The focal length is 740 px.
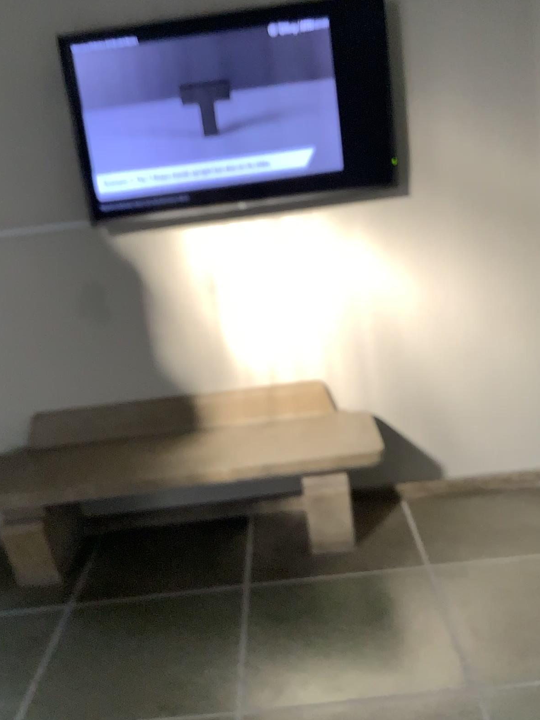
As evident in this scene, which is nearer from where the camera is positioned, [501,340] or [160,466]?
[160,466]

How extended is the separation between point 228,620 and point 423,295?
5.12 ft

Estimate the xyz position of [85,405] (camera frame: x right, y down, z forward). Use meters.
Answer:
(-0.83, 0.20, 3.31)

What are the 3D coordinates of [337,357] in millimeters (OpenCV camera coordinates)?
(301, -11, 3260)

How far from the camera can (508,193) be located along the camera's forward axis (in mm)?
3069

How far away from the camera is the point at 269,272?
10.4ft

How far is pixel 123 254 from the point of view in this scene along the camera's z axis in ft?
10.3

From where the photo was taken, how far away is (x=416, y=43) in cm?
293

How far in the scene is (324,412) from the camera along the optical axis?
3262 millimetres

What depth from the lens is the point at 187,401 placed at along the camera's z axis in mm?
3285

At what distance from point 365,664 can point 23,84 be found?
8.29 feet

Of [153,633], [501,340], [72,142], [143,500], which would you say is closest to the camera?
[153,633]

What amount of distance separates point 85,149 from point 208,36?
662 mm

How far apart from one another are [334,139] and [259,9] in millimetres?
578

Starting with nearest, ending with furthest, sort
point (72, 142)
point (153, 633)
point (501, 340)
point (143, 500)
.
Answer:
point (153, 633), point (143, 500), point (72, 142), point (501, 340)

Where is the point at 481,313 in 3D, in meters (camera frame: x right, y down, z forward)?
(0.92, -0.20, 3.20)

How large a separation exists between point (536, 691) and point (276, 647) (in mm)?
803

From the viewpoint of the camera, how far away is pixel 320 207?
3.08 metres

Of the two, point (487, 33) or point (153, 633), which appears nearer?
point (153, 633)

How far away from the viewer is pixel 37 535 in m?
3.20

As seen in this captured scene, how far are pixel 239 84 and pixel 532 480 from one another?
6.98 ft

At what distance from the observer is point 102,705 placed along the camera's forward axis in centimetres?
226

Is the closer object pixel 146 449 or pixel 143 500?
pixel 143 500
